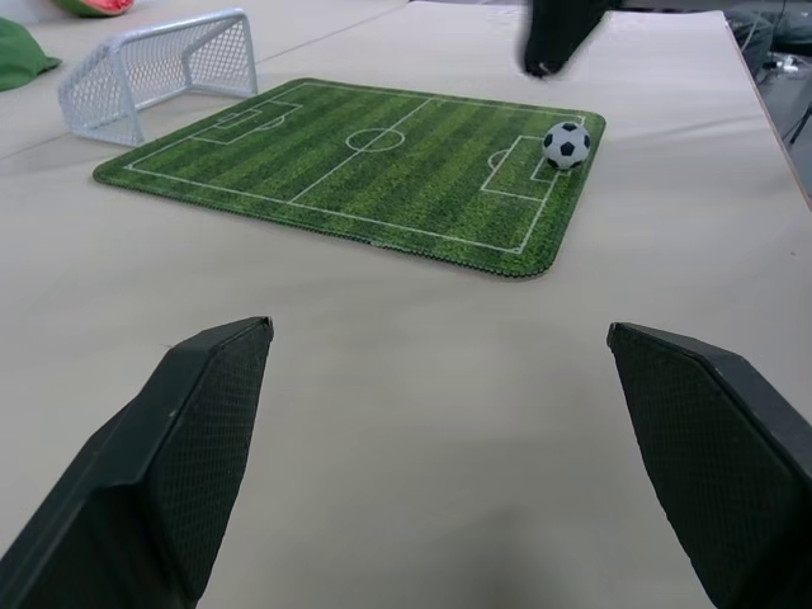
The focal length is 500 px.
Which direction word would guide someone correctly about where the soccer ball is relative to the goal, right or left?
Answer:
right
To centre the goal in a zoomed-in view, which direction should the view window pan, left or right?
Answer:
left
